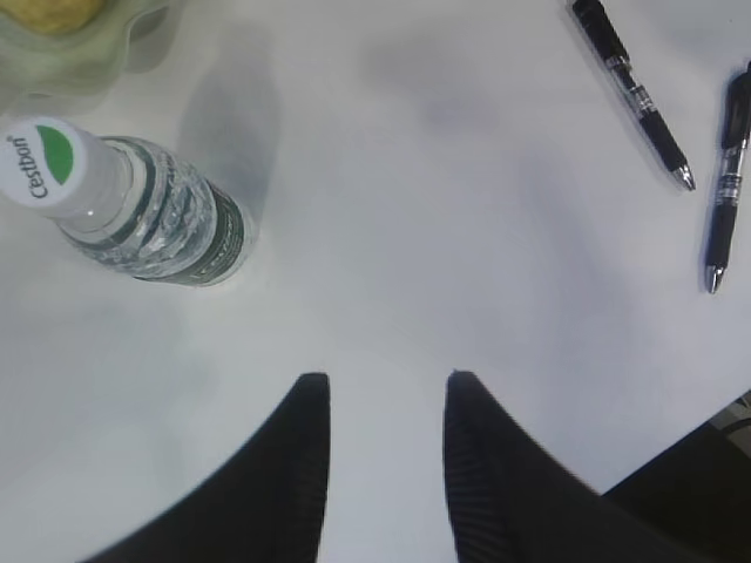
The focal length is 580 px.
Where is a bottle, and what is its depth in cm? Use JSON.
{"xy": [153, 217], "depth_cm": 24.2}
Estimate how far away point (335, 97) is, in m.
0.376
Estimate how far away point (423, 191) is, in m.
0.369
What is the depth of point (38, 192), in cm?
19.2
